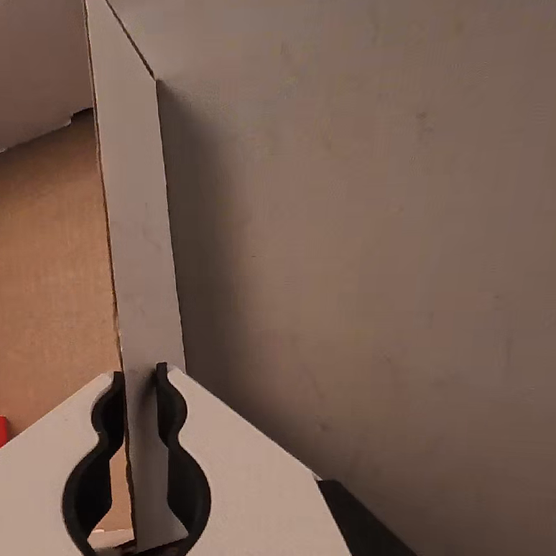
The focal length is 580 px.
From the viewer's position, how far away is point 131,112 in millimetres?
177

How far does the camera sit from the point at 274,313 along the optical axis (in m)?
0.178

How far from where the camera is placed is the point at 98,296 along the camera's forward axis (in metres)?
0.191

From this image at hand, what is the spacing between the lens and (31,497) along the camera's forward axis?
3.17 inches

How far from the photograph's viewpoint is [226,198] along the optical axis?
7.59 inches

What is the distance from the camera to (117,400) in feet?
0.386
